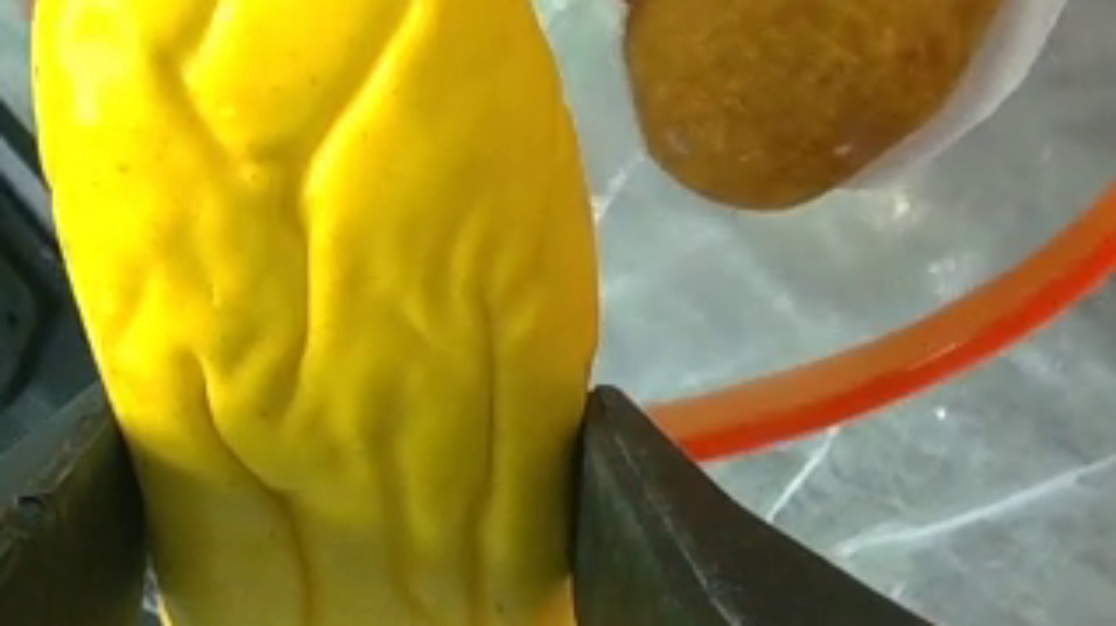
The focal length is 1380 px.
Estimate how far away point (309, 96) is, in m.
0.11
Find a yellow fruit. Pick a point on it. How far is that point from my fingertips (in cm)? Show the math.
Where the fingertips would meet: at (359, 408), depth: about 14.9 cm
Yellow fruit: at (316, 173), depth: about 10.8 cm
Ahead = object depth - fingertip depth = 10.8 - 14.9 = -4.1 cm
Right of the fingertips: about -0.2 cm
Down from the fingertips: about -2.4 cm
Total distance = sqrt(ahead^2 + right^2 + down^2) = sqrt((-4.1)^2 + (-0.2)^2 + (-2.4)^2) = 4.8 cm
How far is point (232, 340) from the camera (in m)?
0.11
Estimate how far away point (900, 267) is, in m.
0.30
